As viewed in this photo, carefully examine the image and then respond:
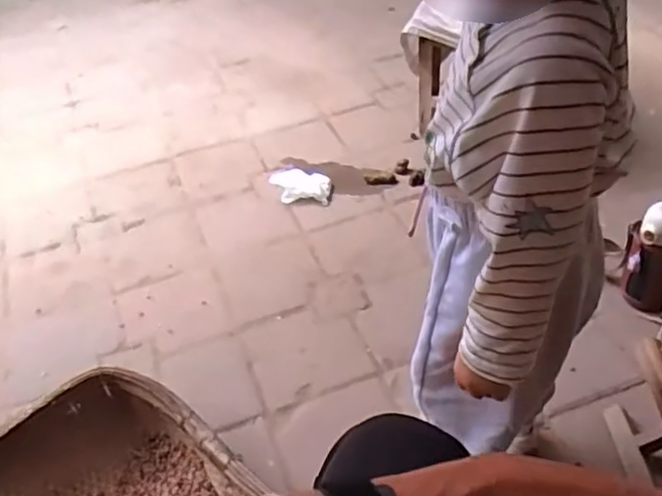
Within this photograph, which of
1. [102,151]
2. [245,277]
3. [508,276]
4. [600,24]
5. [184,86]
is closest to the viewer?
[600,24]

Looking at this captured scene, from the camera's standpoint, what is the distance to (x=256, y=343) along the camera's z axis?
1.228m

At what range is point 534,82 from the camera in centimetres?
44.9

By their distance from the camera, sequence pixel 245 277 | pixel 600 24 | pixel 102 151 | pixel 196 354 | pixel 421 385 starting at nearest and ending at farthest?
pixel 600 24 → pixel 421 385 → pixel 196 354 → pixel 245 277 → pixel 102 151

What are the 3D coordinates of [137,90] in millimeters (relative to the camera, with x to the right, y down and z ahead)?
(-564, -457, 1996)

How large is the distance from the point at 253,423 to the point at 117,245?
0.610 meters

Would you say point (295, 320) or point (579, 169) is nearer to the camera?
point (579, 169)

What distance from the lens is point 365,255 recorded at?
138.0cm

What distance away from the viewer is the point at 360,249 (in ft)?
4.584

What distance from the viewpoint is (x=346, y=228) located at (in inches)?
57.37

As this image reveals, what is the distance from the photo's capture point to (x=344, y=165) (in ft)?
5.429

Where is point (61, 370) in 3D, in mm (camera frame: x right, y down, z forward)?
(-502, 230, 1240)

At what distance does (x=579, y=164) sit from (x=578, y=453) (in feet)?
2.143

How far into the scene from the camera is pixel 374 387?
1.121m

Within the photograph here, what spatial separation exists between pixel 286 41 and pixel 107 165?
0.741m

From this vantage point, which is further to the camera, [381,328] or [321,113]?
[321,113]

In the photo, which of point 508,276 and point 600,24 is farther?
point 508,276

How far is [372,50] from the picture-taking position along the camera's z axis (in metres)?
2.012

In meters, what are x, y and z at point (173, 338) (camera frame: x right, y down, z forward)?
(-0.297, 0.172, 1.252)

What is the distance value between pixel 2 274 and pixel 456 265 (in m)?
1.164

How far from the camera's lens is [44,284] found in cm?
140.6

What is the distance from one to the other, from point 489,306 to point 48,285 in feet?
3.682

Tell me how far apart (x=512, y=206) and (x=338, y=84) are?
148.5 cm
